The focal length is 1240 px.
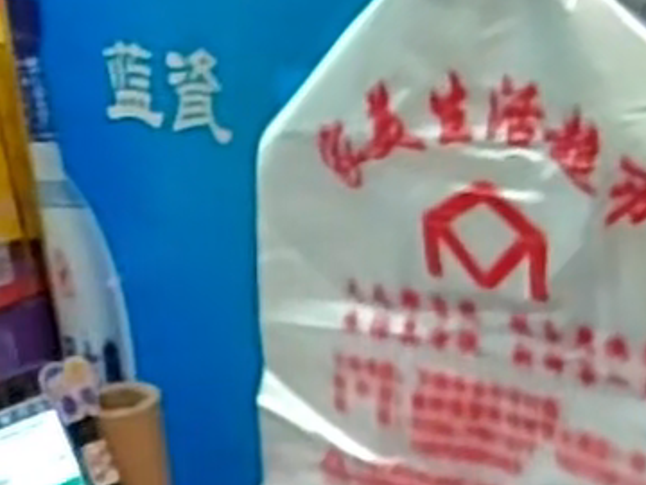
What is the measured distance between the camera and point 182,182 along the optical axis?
820mm

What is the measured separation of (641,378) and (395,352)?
147 millimetres

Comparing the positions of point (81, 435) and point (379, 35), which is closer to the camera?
point (379, 35)

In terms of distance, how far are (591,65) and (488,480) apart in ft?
0.77

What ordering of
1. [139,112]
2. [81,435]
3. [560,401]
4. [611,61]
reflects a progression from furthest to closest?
[139,112], [81,435], [560,401], [611,61]

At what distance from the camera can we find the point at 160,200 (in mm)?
844

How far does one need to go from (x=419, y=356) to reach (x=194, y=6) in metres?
0.26

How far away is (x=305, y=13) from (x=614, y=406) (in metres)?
0.28

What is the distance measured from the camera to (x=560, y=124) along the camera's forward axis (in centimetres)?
56.6

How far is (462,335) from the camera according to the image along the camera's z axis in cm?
64.5

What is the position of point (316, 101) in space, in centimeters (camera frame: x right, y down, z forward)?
(-0.3, -7.4, 66.3)

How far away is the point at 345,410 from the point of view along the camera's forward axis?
697mm

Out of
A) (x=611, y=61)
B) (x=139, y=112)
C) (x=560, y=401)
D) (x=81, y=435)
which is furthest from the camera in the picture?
(x=139, y=112)

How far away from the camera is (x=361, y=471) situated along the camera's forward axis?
0.70 m

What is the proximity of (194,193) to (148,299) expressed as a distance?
10.8 cm

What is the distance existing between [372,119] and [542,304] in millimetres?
130

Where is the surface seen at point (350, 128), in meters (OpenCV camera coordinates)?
(0.015, -0.059, 0.648)

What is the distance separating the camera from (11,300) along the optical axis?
1006 millimetres

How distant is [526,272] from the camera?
59.8 centimetres

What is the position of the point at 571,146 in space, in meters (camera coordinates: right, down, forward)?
(0.114, -0.044, 0.563)

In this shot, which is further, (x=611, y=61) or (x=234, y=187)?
(x=234, y=187)

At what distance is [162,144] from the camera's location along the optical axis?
32.52 inches

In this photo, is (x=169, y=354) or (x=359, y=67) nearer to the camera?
(x=359, y=67)
